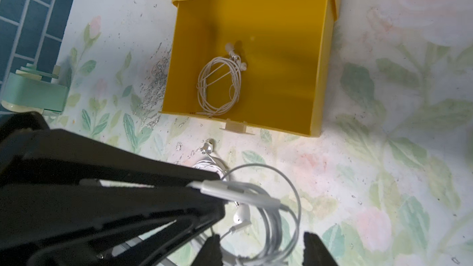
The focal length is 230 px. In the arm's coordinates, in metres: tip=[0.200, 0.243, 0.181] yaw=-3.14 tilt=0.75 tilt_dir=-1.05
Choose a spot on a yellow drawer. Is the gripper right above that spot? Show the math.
Yellow drawer: at (279, 28)
Where the gripper would land: (272, 232)
Offset right in the picture ~ -0.044 m (measured in the arm's xy plane; from this camera angle, the point appears right of the landing spot)
Offset up in the picture ~ 0.184 m
Picture right, in the arm's axes = (cos(yaw), sin(yaw)) = (cos(-3.14), sin(-3.14)) = (-1.000, -0.002)
Picture up, in the arm's axes = (-sin(yaw), cos(yaw)) = (0.002, -1.000)
Move = offset right * picture right + offset up * picture up = -0.044 * (-1.000, -0.002) + 0.184 * (0.002, -1.000) = (0.044, -0.184) m
Target = tip + move = (0.200, 0.243) + (0.044, -0.184) = (0.244, 0.059) m
Distance to move = sqrt(0.044**2 + (-0.184)**2) = 0.189 m
Lined up (within 0.02 m)? 0.189 >= 0.02, so no
